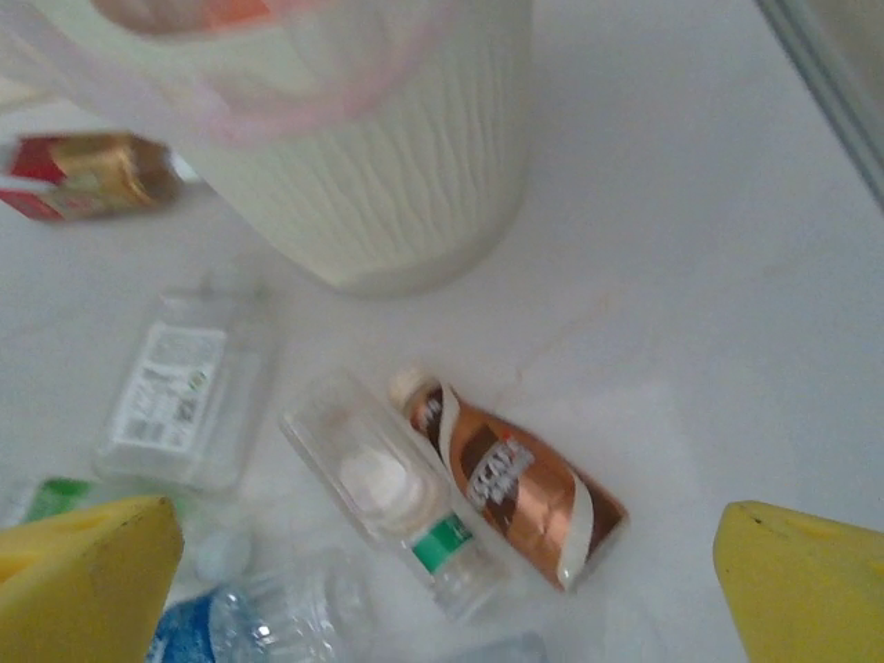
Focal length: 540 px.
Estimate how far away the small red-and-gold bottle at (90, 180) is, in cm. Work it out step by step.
Physical span ≈ 7.6 cm
Endpoints: (90, 133), (90, 218)
Apparent span = 218 - 133 = 85 px
Depth = focal length * physical span / apparent span = 540 * 7.6 / 85 = 48.3 cm
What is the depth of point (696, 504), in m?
0.325
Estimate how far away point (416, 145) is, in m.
0.273
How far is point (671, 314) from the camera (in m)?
0.374
